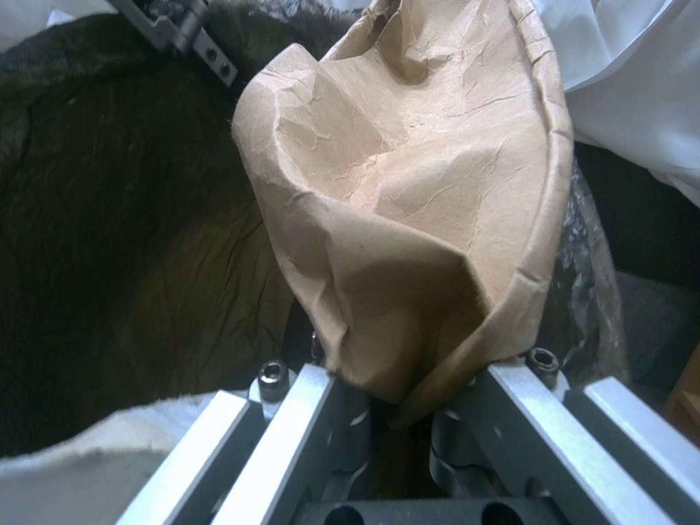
Depth ordering question: the point at (677,294) in front of the point at (671,99) relative to the camera?
No
Straight-line distance, the point at (677,294) to the point at (650,157), in centimetres? Digits only.
17.7
Please compute the straight-line distance between the point at (671,99) and the point at (666,261). Measure in centimetres. Digits only.
18.0
Work out how far the point at (667,232) is from the camera's viewpoint. Measure in centimetres. Digits only.
51.5
Work out how far the point at (677,120) is from the point at (667,232). Measure in centimetres. Digits only.
12.5
Need depth of the point at (666,261) from the camera. Measure in centimetres. Digits only.
52.7
Estimate depth: the point at (650,157). Measure in centimetres. Digits only.
48.5
